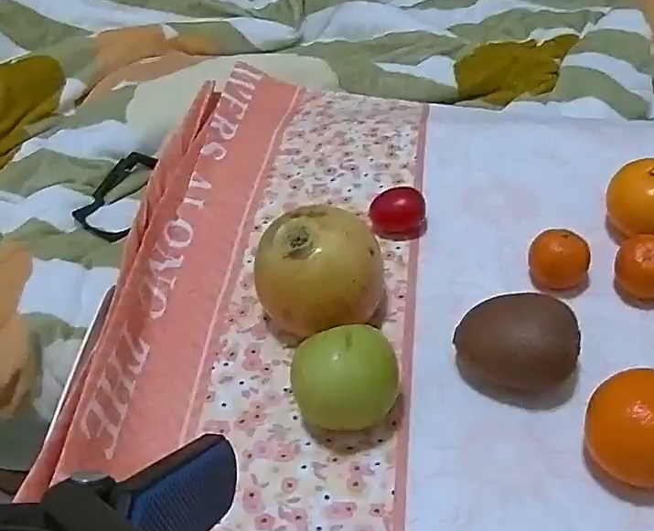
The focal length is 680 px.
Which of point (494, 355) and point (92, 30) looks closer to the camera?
point (494, 355)

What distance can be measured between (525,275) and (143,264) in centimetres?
23.1

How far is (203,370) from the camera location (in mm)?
372

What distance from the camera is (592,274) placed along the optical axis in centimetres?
38.7

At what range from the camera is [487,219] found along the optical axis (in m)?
0.432

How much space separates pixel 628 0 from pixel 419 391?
90.3cm

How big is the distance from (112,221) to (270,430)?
51.8cm

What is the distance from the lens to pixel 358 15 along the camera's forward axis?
1013 mm

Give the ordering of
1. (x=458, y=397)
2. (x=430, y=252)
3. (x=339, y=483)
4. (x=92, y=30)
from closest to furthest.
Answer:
(x=339, y=483), (x=458, y=397), (x=430, y=252), (x=92, y=30)

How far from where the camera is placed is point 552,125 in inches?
19.69

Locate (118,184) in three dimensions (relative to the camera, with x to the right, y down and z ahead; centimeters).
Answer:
(-26.6, -10.2, 83.4)

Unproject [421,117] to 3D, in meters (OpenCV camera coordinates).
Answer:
(0.074, -0.119, 0.538)

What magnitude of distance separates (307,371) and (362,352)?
2.7 cm

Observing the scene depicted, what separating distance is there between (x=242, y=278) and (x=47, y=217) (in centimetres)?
48.4

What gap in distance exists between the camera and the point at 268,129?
1.761 feet

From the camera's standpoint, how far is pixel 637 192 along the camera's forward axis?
1.240 ft

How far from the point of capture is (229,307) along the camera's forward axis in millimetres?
403

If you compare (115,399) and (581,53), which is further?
(581,53)

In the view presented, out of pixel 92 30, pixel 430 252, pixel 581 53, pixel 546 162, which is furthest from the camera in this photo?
pixel 92 30

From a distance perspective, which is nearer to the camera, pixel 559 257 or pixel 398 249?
pixel 559 257

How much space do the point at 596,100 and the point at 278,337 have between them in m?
0.567

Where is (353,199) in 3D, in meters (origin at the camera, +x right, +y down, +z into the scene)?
(0.017, -0.044, 0.461)

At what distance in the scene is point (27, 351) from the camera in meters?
0.677
